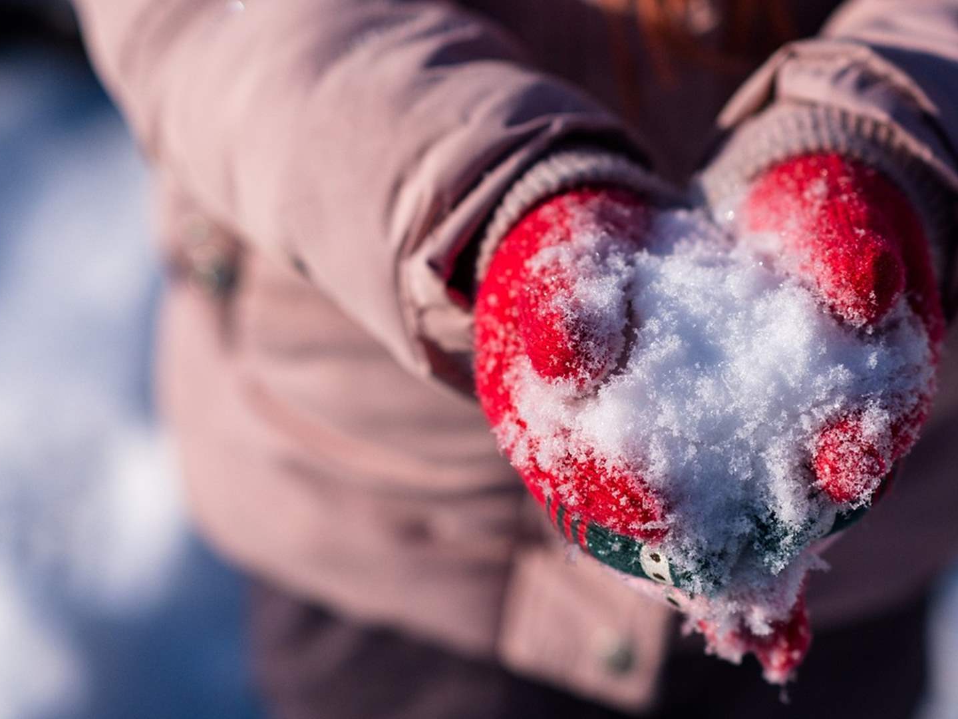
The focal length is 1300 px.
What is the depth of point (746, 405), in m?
0.359
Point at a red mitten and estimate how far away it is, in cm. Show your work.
Location: (853, 281)
Endpoints: (825, 154), (877, 486)
Size in pixels = sqrt((877 - 825)^2 + (486 - 154)^2) = 336 px
Real size: about 9.7 cm
Depth = focal length * real size / size in pixels = 1300 * 9.7 / 336 = 37.5 cm
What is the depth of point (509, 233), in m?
0.400
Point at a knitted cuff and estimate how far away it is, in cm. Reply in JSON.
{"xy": [853, 144], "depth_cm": 40.6}
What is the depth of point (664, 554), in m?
0.358
